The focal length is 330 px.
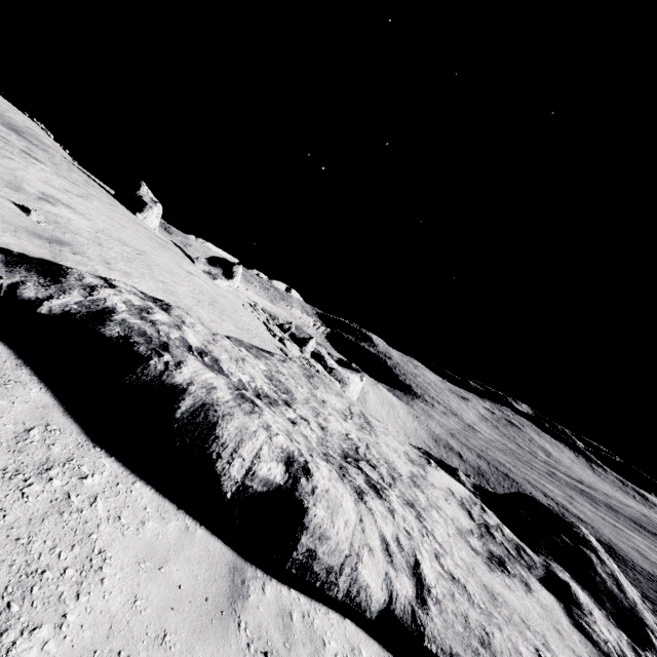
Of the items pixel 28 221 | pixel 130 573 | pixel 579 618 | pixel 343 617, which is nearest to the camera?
pixel 130 573

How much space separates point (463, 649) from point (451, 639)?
0.24 meters

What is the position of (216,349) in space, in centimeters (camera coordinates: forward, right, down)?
(718, -246, 46)

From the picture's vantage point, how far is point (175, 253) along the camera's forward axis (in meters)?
20.4

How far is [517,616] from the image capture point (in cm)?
716

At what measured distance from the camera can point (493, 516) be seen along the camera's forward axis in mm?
11859

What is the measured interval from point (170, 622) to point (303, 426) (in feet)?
15.4

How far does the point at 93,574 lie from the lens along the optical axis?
2777 millimetres

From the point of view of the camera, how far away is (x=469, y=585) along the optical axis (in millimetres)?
6621

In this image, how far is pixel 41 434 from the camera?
3.48 meters

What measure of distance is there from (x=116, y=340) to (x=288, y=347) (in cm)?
2039

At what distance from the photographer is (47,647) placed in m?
2.24

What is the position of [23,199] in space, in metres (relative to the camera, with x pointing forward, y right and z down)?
(8.38, -7.79, -3.28)

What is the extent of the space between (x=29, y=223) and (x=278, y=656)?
31.2 feet

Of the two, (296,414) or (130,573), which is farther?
(296,414)

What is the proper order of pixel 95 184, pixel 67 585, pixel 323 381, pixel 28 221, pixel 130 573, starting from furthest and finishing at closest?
pixel 95 184, pixel 323 381, pixel 28 221, pixel 130 573, pixel 67 585

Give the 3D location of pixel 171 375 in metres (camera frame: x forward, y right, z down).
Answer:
(4.73, -2.25, 0.67)

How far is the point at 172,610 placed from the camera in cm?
297

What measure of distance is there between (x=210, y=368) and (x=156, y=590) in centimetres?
358

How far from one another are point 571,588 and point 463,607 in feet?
22.8

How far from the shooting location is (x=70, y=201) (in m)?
11.5

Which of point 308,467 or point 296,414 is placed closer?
point 308,467

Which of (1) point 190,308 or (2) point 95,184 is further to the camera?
(2) point 95,184
